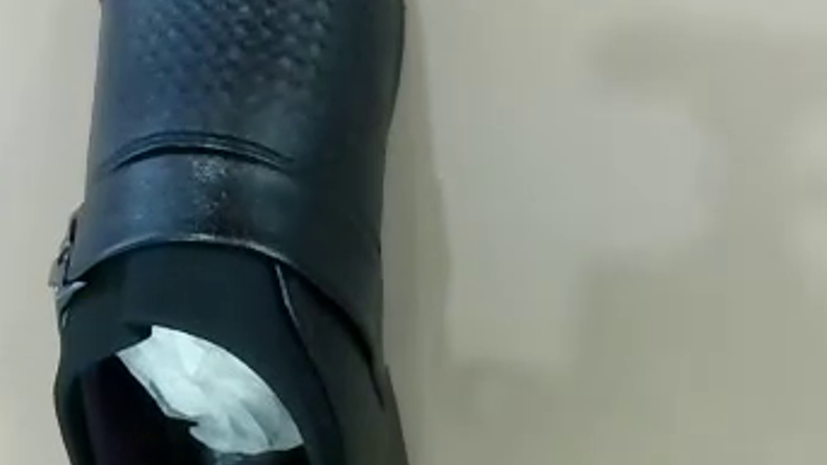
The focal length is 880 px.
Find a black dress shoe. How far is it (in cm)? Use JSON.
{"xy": [225, 225], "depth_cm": 17.8}
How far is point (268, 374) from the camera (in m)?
0.174
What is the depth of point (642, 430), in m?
0.235
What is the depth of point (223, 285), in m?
0.175
